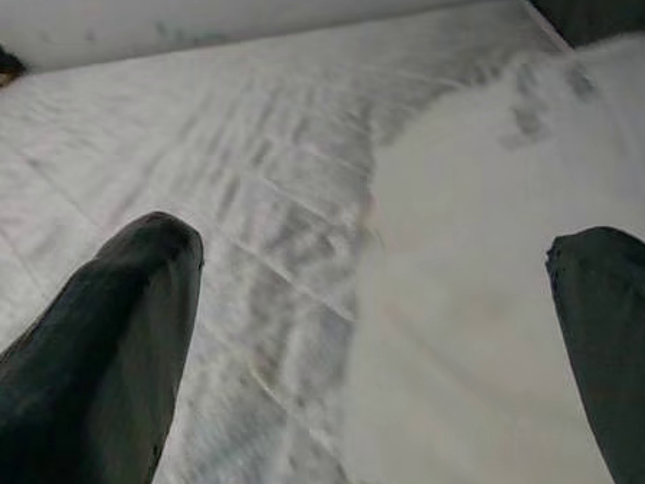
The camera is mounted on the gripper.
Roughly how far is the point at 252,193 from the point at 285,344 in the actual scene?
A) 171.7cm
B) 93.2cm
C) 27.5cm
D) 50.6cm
C) 27.5cm

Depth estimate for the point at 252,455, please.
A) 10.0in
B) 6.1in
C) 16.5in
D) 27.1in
C) 16.5in

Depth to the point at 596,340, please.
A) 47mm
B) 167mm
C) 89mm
C) 89mm

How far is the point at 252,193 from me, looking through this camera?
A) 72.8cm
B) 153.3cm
A) 72.8cm

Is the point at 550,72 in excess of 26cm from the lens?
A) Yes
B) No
A) Yes

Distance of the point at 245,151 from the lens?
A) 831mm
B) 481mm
A) 831mm

